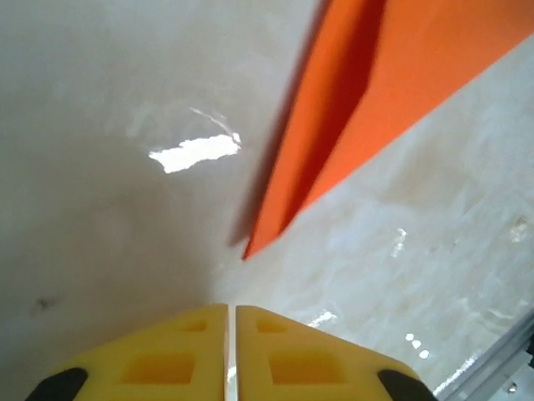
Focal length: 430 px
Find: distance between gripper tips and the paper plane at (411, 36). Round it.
8 cm.

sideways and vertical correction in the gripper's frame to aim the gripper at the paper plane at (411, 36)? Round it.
4 cm to the right, 6 cm up.

